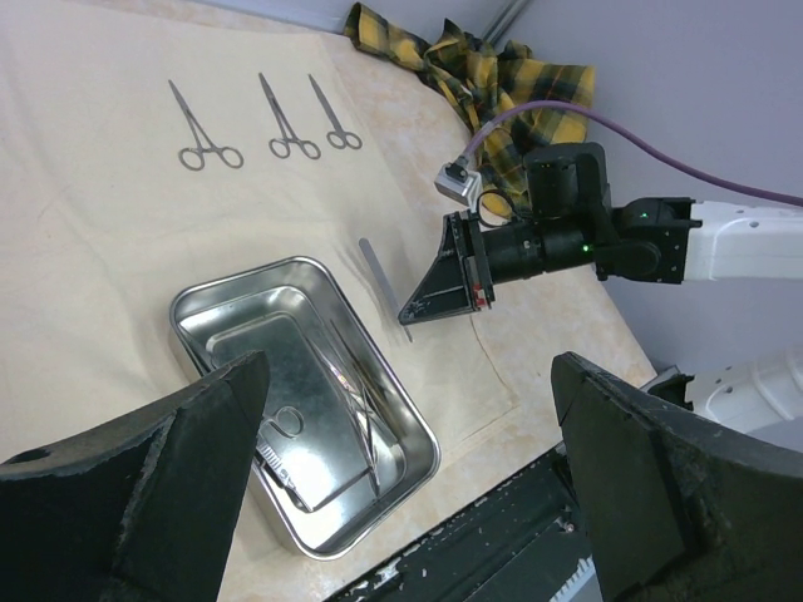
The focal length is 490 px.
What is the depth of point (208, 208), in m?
0.491
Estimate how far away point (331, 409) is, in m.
0.456
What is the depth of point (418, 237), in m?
0.645
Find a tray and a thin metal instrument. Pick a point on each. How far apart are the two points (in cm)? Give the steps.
Tray: pixel (346, 448), depth ≈ 44.6 cm
Thin metal instrument: pixel (198, 151), depth ≈ 52.0 cm
Difference in the image plane ≈ 33.9 cm
Depth difference = 52.0 - 44.6 = 7.4 cm
Straight-line distance = √(difference in the image plane² + depth difference²) = √(33.9² + 7.4²) = 34.7 cm
